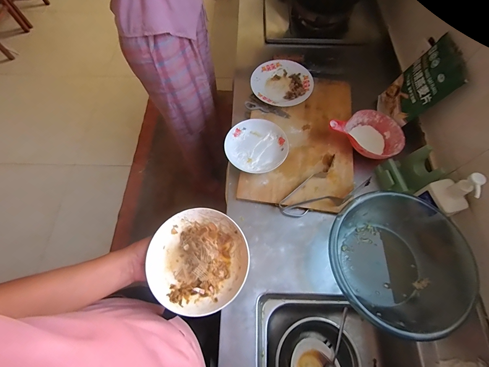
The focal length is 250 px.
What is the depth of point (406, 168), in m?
0.65
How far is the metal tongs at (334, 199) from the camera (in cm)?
69.8
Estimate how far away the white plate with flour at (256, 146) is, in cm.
76.8
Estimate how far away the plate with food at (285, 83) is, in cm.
87.9
